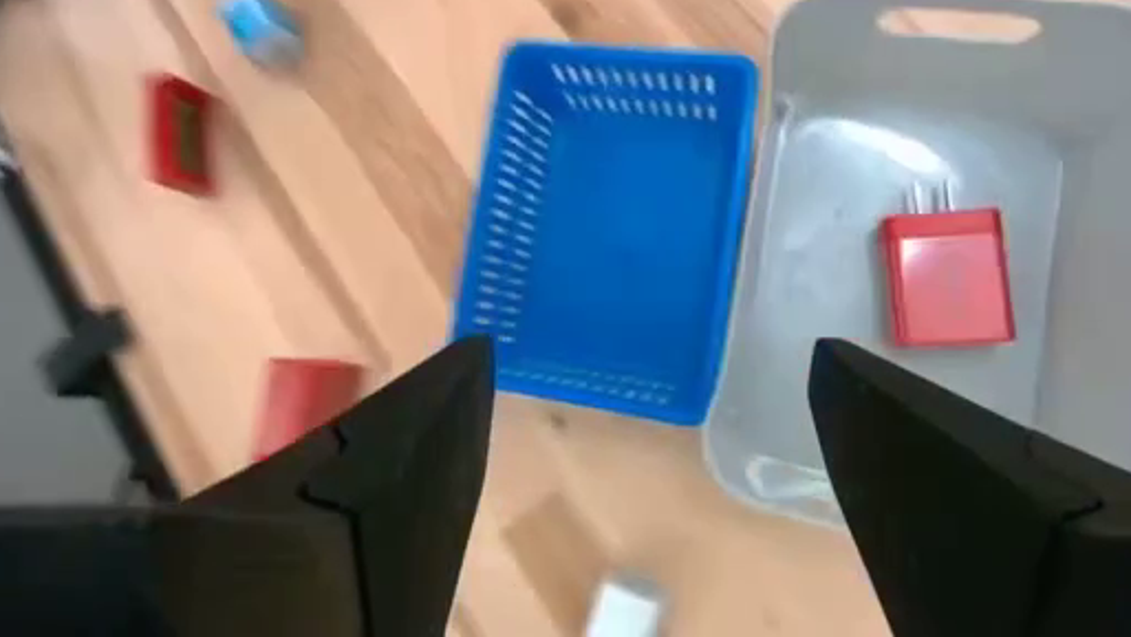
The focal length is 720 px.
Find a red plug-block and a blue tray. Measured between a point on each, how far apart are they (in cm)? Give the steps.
Red plug-block: pixel (949, 276), depth ≈ 29.3 cm
Blue tray: pixel (609, 230), depth ≈ 35.7 cm
Gap in the image plane ≈ 13.9 cm
Depth gap = 35.7 − 29.3 = 6.4 cm
Distance = √(gap in the image plane² + depth gap²) = √(13.9² + 6.4²) = 15.3 cm
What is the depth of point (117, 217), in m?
0.432
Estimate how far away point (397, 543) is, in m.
0.068
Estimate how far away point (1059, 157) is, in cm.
31.4
